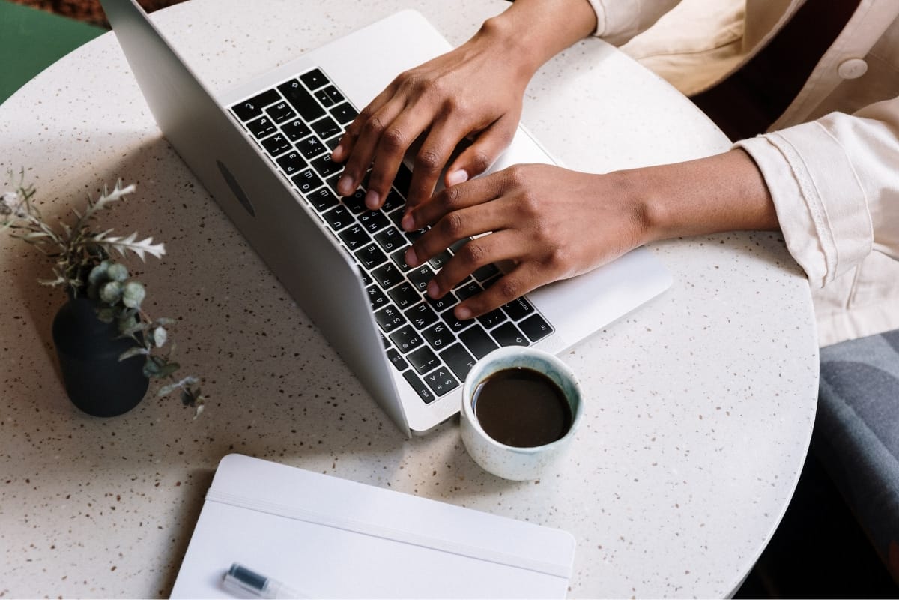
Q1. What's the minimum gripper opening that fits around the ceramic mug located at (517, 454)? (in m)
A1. About 0.084 metres.

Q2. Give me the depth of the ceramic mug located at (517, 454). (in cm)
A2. About 72.5 centimetres.

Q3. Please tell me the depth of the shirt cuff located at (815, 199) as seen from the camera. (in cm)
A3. About 86.0 centimetres.

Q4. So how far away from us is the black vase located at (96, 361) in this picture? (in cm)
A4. About 72.8 centimetres.

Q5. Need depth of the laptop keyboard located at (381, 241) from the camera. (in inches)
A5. About 33.7 inches.

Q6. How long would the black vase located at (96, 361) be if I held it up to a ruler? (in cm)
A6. About 7.7 centimetres.

